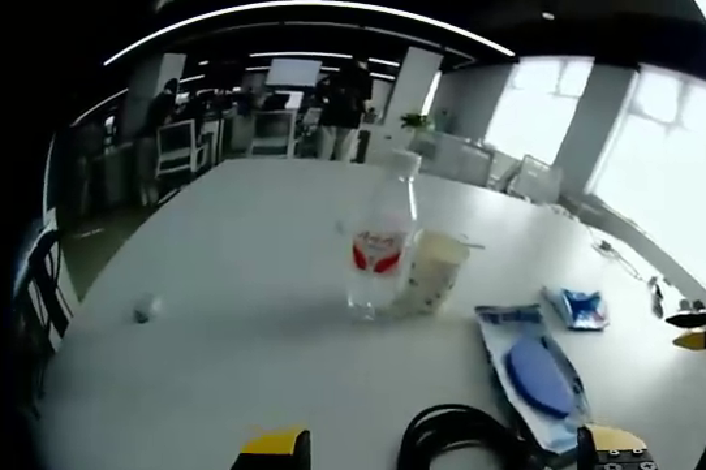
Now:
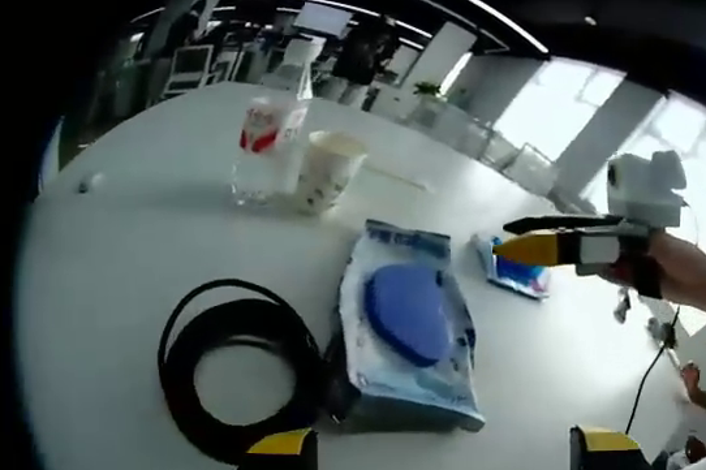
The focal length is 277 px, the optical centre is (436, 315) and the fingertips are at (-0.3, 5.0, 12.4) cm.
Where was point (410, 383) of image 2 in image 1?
[565, 433]
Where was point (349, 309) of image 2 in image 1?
[511, 395]
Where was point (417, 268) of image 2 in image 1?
[529, 340]
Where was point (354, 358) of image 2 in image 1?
[536, 431]
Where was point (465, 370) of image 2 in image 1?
[586, 411]
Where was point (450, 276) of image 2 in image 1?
[550, 338]
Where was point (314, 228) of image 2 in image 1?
[437, 327]
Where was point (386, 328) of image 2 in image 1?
[537, 400]
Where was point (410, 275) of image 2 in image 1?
[528, 348]
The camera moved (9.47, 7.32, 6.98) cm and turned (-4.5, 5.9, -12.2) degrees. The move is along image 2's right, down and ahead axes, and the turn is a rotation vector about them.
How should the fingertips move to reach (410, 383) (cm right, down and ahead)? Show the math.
In image 1: (565, 433)
Lens distortion: too large to triangulate
Estimated depth ≈ 19.2 cm
Right of the camera = (x − centre x) × depth / focal length = (410 − 436) × 19.2 / 277 = -1.8 cm
Down from the camera = (y − centre y) × depth / focal length = (383 − 315) × 19.2 / 277 = 4.7 cm
Offset = (right, down, depth) − fingertips = (-1.8, 4.7, 19.2) − (-0.3, 5.0, 12.4) = (-1.5, -0.3, 6.8) cm
If I closed now, would that point be between the fingertips? no
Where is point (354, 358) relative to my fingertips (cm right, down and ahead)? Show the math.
In image 1: (536, 431)
Lens distortion: too large to triangulate
Estimated depth ≈ 16.8 cm
Right of the camera ≈ -5.2 cm
Down from the camera ≈ 2.7 cm
Offset = (right, down, depth) − fingertips = (-5.2, 2.7, 16.8) − (-0.3, 5.0, 12.4) = (-4.9, -2.3, 4.4) cm
If I closed now, would that point be between the fingertips? no
